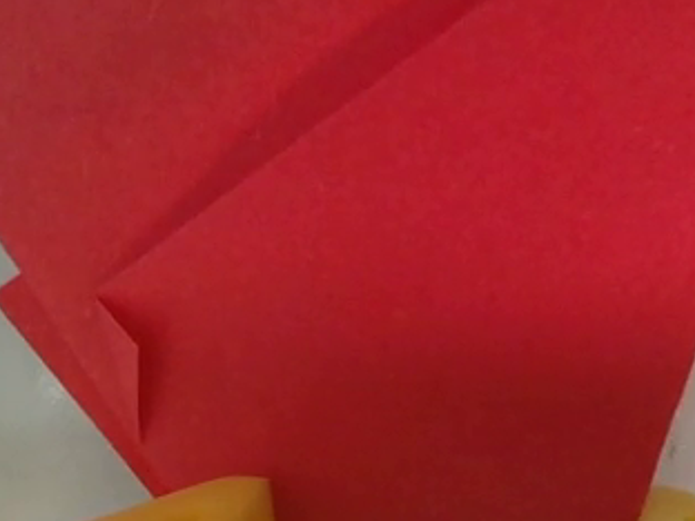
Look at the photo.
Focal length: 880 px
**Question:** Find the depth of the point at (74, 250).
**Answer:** 10.7 centimetres from the camera.

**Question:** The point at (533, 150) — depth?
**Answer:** It's 8.0 centimetres away.

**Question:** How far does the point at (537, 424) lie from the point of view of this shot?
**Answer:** It's about 8.6 centimetres away.

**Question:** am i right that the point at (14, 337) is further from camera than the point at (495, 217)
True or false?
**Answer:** true

